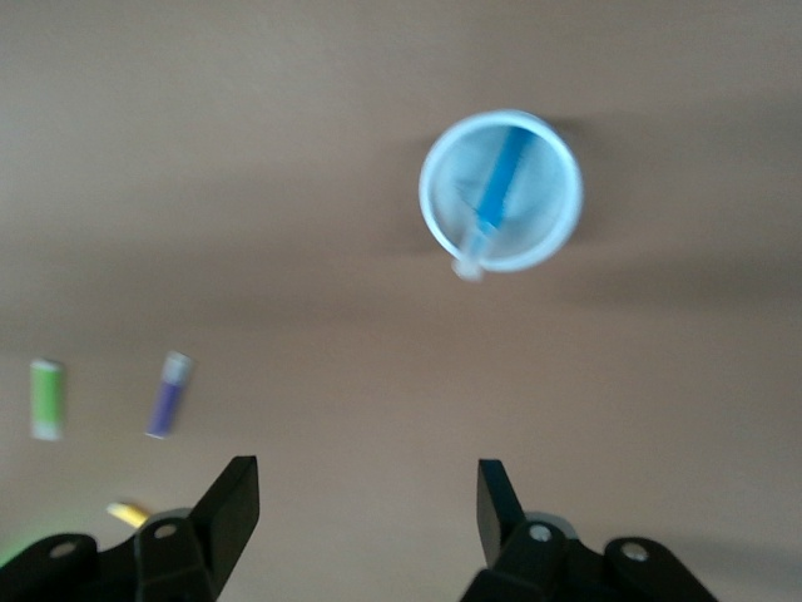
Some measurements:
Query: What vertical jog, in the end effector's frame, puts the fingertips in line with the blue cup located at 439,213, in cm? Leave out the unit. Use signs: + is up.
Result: 9.9
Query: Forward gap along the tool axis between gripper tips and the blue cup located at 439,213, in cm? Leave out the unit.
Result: 15.9
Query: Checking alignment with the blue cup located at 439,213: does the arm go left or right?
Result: right
